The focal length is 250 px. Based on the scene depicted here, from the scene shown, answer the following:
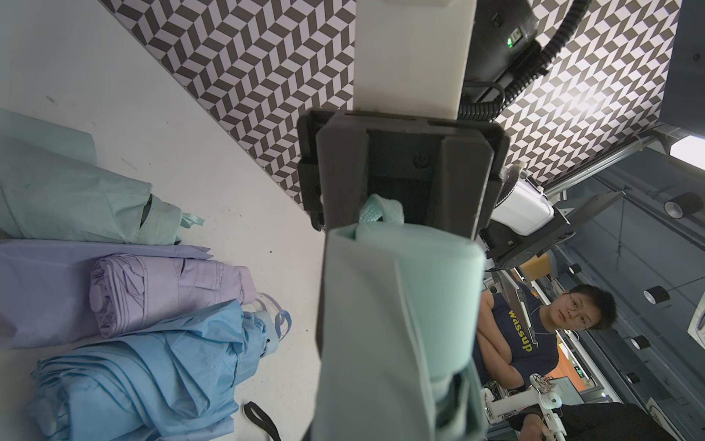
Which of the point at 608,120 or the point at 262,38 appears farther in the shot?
the point at 608,120

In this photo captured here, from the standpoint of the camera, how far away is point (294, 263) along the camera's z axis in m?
0.509

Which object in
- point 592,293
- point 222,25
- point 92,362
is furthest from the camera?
point 592,293

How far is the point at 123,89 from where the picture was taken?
34.0 centimetres

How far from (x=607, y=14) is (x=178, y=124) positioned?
2.704ft

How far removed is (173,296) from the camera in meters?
0.245

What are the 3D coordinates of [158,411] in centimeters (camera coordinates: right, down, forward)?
(-16.3, 12.7, 18.8)

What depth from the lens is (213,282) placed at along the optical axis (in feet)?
0.945

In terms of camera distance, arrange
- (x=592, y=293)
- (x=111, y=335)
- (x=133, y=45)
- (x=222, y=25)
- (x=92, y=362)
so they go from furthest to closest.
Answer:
(x=592, y=293), (x=222, y=25), (x=133, y=45), (x=111, y=335), (x=92, y=362)

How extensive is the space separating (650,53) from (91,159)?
39.61 inches

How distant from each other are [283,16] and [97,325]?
1.664 ft

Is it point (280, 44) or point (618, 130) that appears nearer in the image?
point (280, 44)

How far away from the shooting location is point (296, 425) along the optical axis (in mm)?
349

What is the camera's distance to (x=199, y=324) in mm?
224

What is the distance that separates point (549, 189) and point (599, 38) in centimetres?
35.1

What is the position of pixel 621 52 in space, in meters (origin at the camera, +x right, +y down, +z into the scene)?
(0.548, -0.372, 0.538)

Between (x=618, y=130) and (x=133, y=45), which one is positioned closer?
(x=133, y=45)

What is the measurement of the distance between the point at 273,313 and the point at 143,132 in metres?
0.301

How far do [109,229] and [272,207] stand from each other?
0.321 m

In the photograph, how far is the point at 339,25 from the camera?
18.20 inches

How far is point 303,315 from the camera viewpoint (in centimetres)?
46.4

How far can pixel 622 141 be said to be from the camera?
0.678 m

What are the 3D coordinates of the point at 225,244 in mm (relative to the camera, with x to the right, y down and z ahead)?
(-218, 16, 373)
